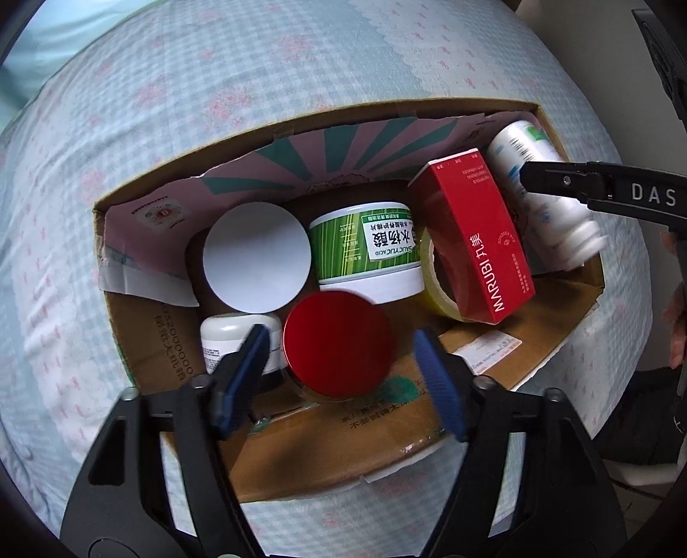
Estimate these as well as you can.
In this image, the depth of point (335, 374) is roughly 12 centimetres.
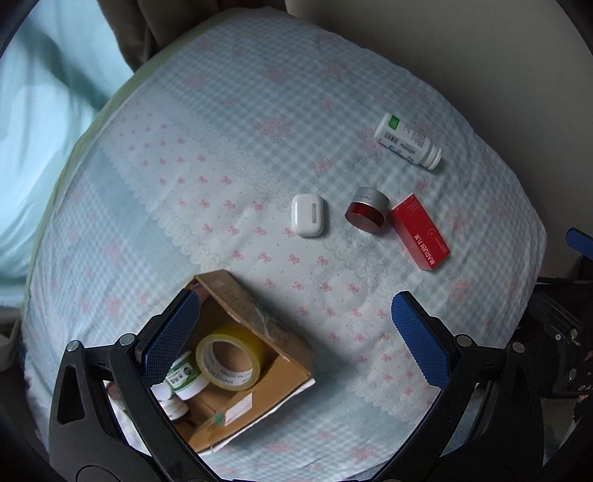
In this image, the depth of point (137, 184) is roughly 33 centimetres.
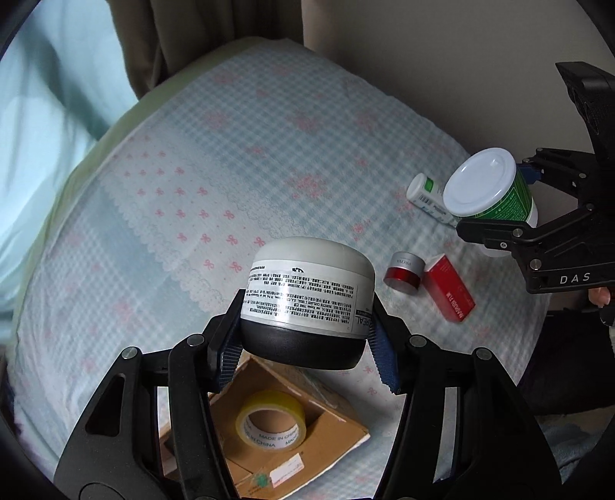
In this image, the depth of point (241, 115) is roughly 37 centimetres.
